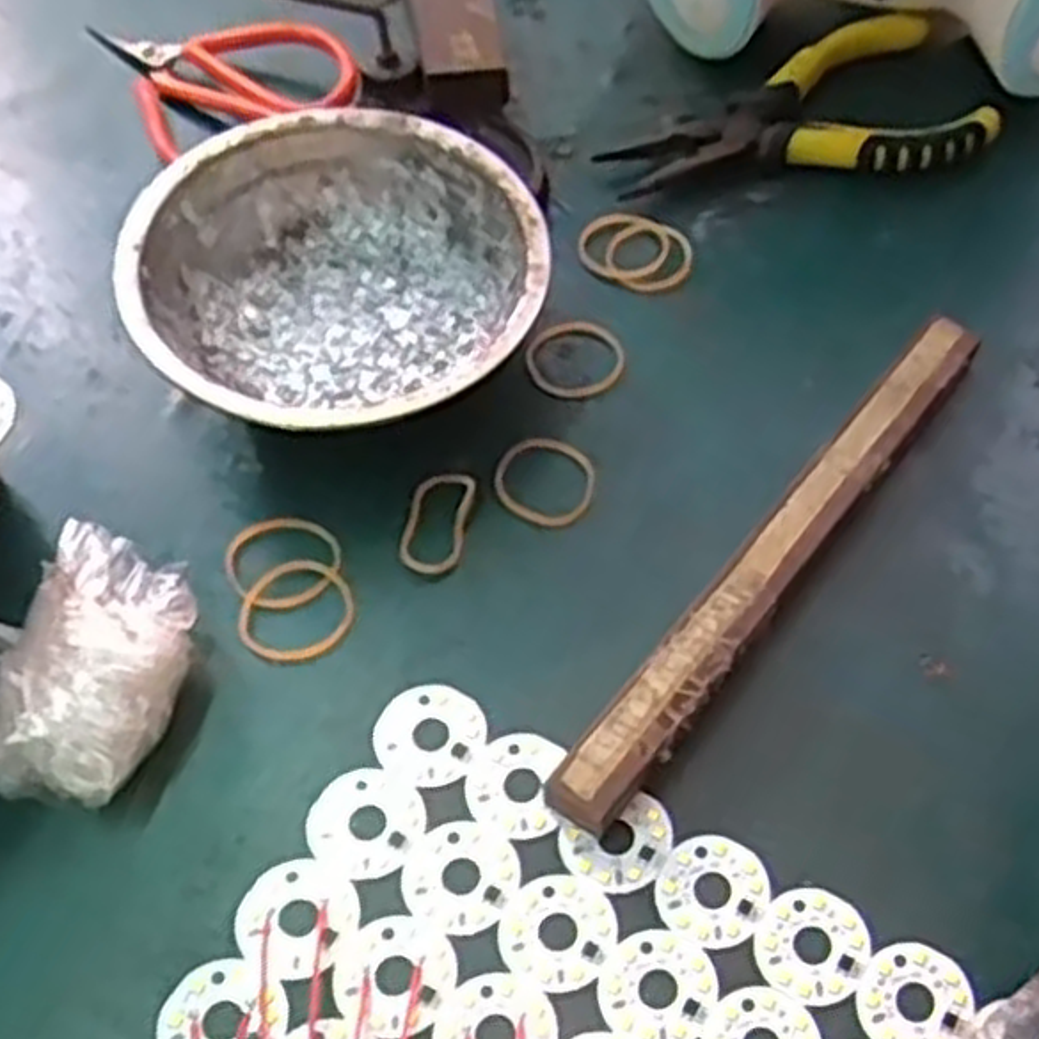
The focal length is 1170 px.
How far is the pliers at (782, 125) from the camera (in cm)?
45.2
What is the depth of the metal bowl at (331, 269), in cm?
38.1
